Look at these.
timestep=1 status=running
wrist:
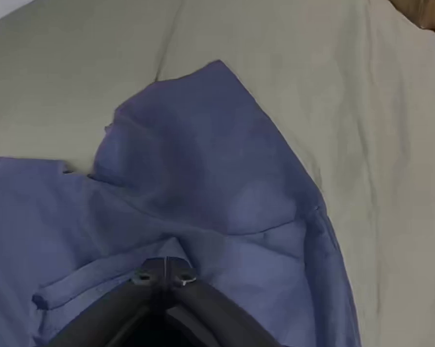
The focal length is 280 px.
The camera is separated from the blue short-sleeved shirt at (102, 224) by 220 mm.
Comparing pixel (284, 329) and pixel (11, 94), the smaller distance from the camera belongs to pixel (284, 329).
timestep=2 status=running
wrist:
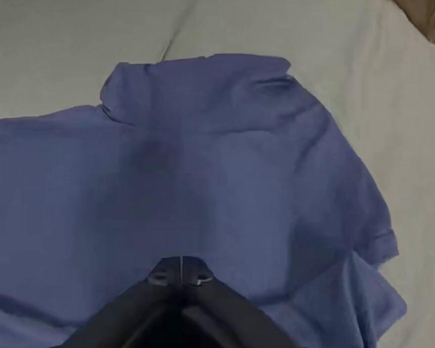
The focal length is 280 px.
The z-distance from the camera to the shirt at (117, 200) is 218 mm.
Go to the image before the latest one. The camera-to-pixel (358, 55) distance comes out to 280 mm.
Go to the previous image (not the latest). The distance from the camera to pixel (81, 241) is 217 mm.
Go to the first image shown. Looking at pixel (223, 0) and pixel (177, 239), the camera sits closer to pixel (177, 239).
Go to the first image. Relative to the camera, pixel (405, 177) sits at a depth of 210 mm.
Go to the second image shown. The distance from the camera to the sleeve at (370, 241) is 190 mm.
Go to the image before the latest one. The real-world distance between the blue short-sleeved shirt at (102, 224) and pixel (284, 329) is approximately 167 mm.
